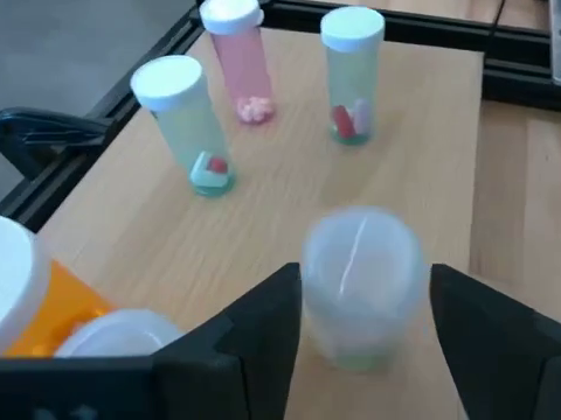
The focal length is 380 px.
the pink bottle near (239, 53) offset from gripper (L/R) = Left: 0.055 meters.
claw tip to the white cap near (8, 293) distance = 0.090 meters.
the pink bottle near (239, 53) camera range = 0.178 meters.
